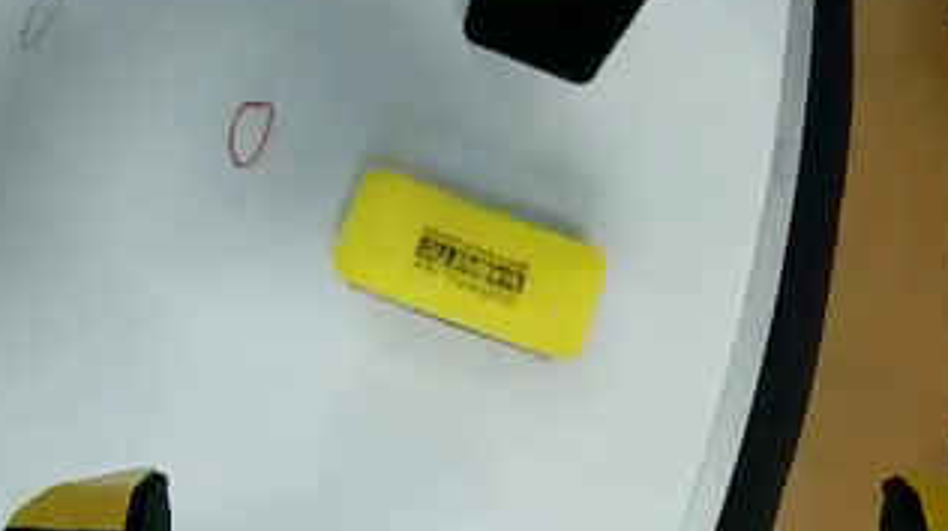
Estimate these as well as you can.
Measure the width of the yellow plastic eraser at pixel x=421, y=244 from the image. (Unit: centimetres) Reply in plain English.
Probably around 5 cm.
Check the length of the yellow plastic eraser at pixel x=421, y=244. (Unit: centimetres) Reply in plain English.
It's about 11 cm long.
From this vantage point, how far off is the yellow plastic eraser at pixel x=421, y=244? (Unit: centimetres) Reply in plain English.
26 cm or so.
